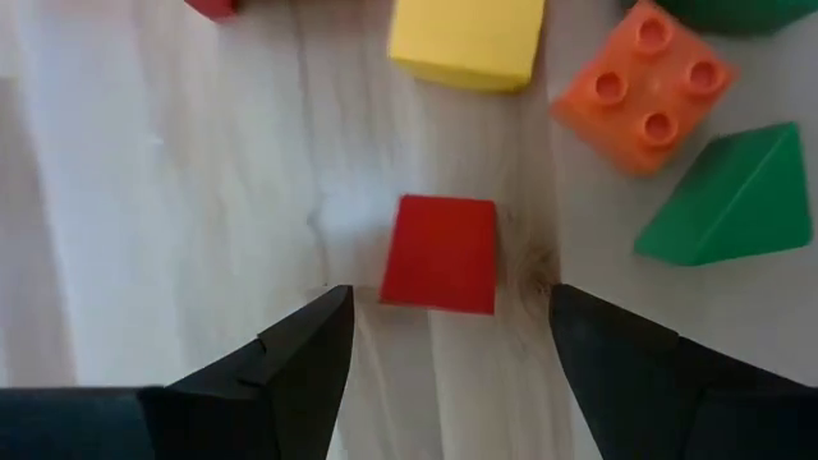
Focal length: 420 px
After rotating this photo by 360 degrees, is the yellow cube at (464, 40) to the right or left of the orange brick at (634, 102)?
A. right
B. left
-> B
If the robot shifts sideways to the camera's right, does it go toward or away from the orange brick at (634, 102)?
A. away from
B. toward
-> B
